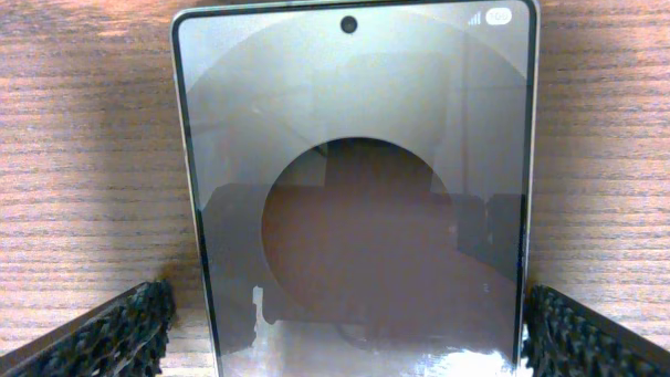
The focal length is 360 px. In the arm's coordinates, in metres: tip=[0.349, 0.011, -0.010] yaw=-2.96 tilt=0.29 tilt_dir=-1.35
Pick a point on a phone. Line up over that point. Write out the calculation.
Phone: at (357, 98)
Spot straight below the gripper: (353, 305)
Gap right in the image ≈ 0.001 m
Gap up in the image ≈ 0.053 m
Image right, in the arm's axes = (cos(yaw), sin(yaw)) = (cos(-2.96), sin(-2.96)) = (-0.984, -0.181)
Image up, in the arm's axes = (-sin(yaw), cos(yaw)) = (0.181, -0.984)
Move = gap right * image right + gap up * image up = 0.001 * (-0.984, -0.181) + 0.053 * (0.181, -0.984) = (0.009, -0.052) m
New position = tip + move = (0.349, 0.011) + (0.009, -0.052) = (0.358, -0.041) m
Length of the move = sqrt(0.009^2 + (-0.052)^2) = 0.053 m
Lined up already (within 0.02 m)? 0.053 >= 0.02, so no
